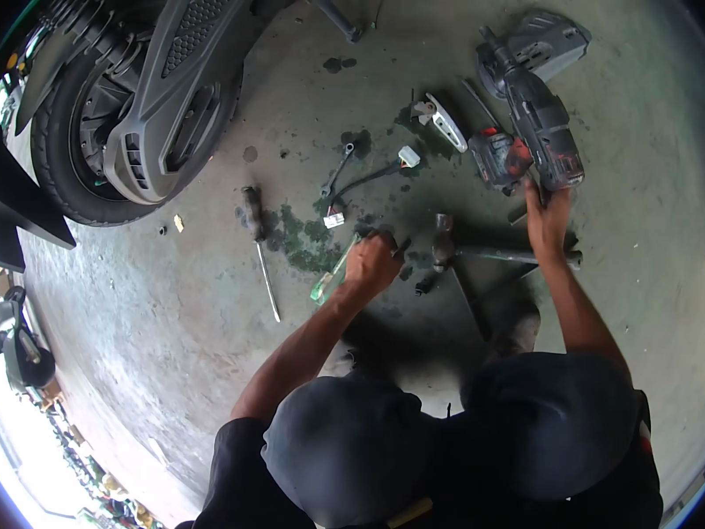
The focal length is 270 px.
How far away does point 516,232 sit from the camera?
47.7 cm

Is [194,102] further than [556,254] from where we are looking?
No

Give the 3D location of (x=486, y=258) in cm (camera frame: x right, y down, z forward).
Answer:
(26.3, -1.2, 48.9)

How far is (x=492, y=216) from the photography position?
48.3cm

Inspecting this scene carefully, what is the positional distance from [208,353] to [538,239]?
0.83m

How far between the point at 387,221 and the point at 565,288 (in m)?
0.35

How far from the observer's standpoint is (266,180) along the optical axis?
1.839 ft

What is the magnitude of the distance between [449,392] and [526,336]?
225 millimetres

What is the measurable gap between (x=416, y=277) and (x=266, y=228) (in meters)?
0.34

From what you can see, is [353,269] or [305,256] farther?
[305,256]

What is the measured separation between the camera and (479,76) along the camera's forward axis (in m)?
0.43

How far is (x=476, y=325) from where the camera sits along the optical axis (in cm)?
52.0

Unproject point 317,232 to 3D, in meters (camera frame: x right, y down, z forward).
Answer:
(-0.072, -0.066, 0.559)

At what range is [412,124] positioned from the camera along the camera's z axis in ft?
1.58

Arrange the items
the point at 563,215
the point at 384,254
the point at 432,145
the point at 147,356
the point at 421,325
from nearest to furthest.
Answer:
the point at 563,215
the point at 384,254
the point at 432,145
the point at 421,325
the point at 147,356

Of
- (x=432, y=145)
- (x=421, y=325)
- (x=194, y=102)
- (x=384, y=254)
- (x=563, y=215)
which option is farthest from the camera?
(x=421, y=325)

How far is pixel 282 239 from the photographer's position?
22.56 inches

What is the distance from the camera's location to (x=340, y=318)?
0.39 meters

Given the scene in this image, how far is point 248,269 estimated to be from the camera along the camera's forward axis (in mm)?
603

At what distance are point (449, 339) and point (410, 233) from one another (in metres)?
0.25

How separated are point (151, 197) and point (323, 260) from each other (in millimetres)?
359

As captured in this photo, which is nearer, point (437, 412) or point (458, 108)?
point (458, 108)

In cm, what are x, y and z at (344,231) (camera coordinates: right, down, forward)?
(-1.5, -6.6, 54.7)
